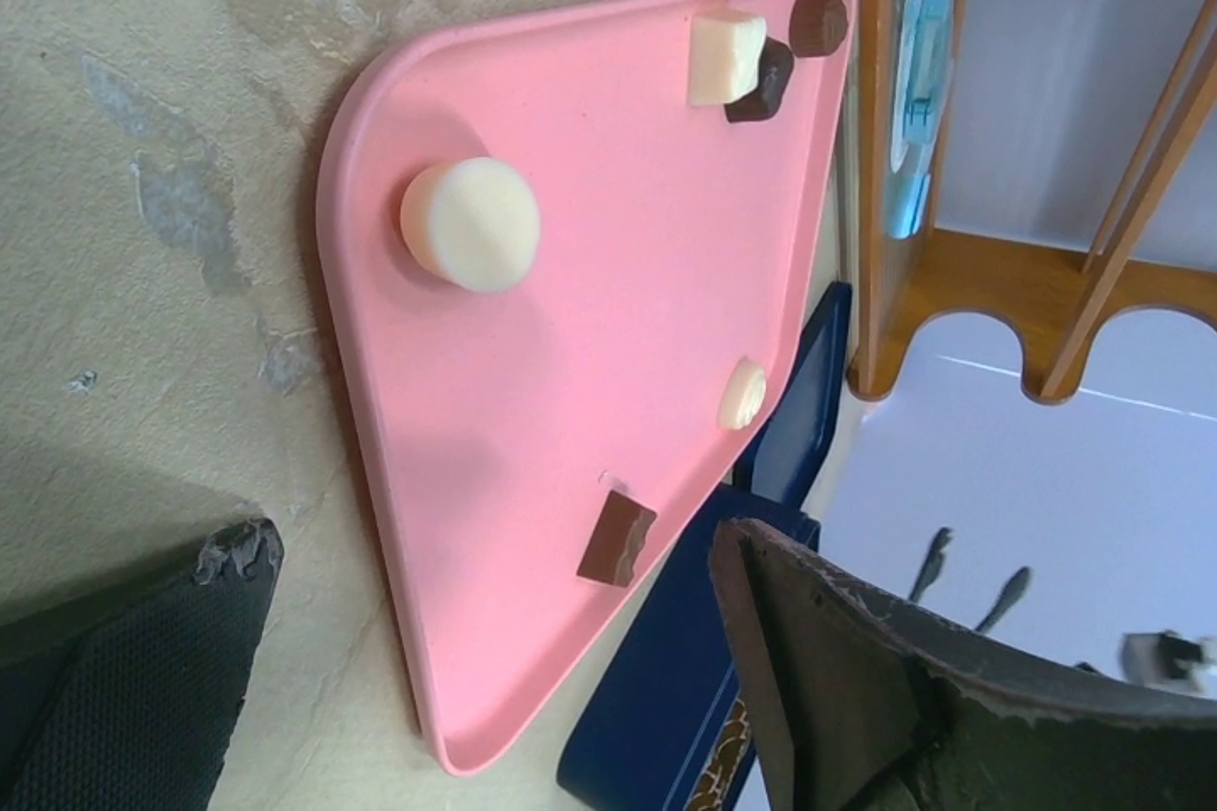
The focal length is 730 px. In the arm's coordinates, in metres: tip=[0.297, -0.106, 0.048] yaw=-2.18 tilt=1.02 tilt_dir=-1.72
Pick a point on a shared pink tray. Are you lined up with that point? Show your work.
Shared pink tray: pixel (538, 389)
Going straight down, the gripper lands at: (398, 489)
Offset right in the picture ≈ 0.066 m
Offset up in the picture ≈ 0.000 m
Picture right, in the arm's axes = (cos(yaw), sin(yaw)) = (cos(-2.18), sin(-2.18)) = (-0.572, -0.820)
Picture up, in the arm's axes = (-sin(yaw), cos(yaw)) = (0.820, -0.572)
Move = offset right · picture right + offset up · picture up = 0.066 · (-0.572, -0.820) + 0.000 · (0.820, -0.572) = (-0.038, -0.054) m
Goal = tip + move = (0.297, -0.106) + (-0.038, -0.054) = (0.259, -0.160) m
Length of the move = √((-0.038)² + (-0.054)²) = 0.066 m
Lined up (within 0.02 m)? 0.066 ≥ 0.02, so no
